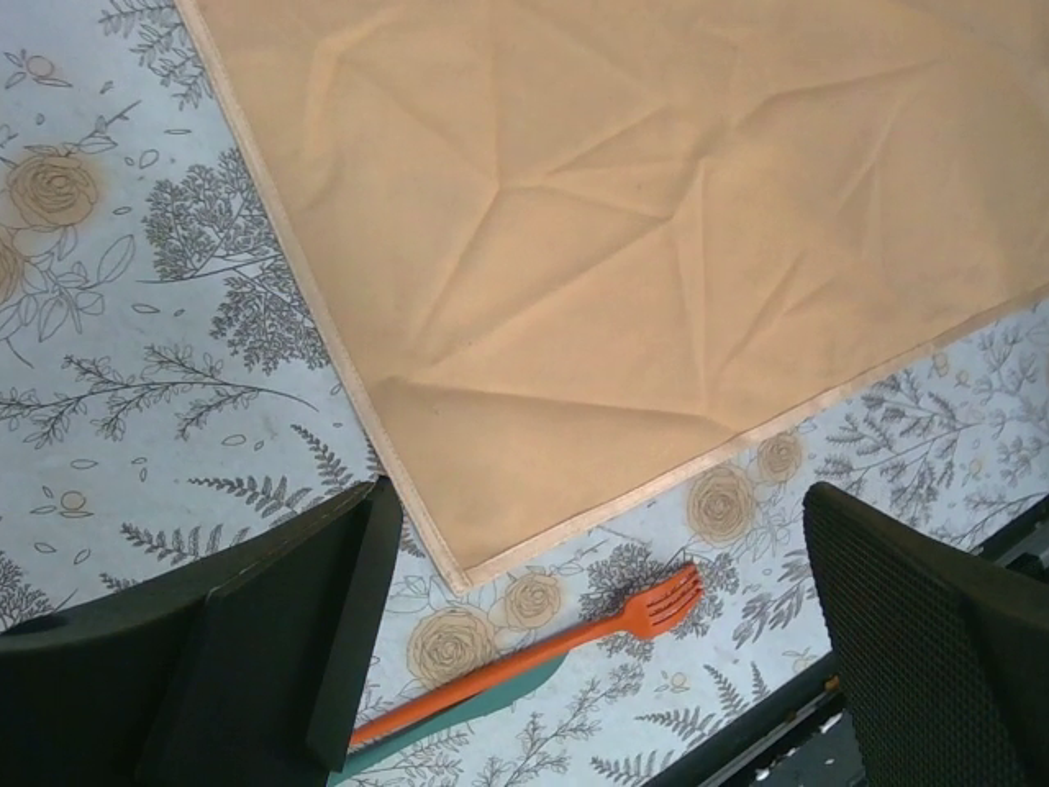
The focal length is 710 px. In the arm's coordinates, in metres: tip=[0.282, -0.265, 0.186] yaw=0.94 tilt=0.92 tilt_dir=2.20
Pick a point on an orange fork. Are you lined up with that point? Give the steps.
Orange fork: at (658, 607)
Spot straight below the gripper: (458, 437)
Error right in the image ≈ 0.092 m
Error up in the image ≈ -0.082 m
Image right, in the arm's axes = (cos(yaw), sin(yaw)) = (cos(0.94), sin(0.94)) = (0.590, 0.808)
Image up, in the arm's axes = (-sin(yaw), cos(yaw)) = (-0.808, 0.590)
Move = error right × image right + error up × image up = 0.092 × (0.590, 0.808) + (-0.082) × (-0.808, 0.590) = (0.121, 0.026) m
New position = tip + move = (0.282, -0.265) + (0.121, 0.026) = (0.403, -0.239) m
Distance to move = √(0.121² + 0.026²) = 0.124 m
Lined up (within 0.02 m)? 0.124 ≥ 0.02, so no
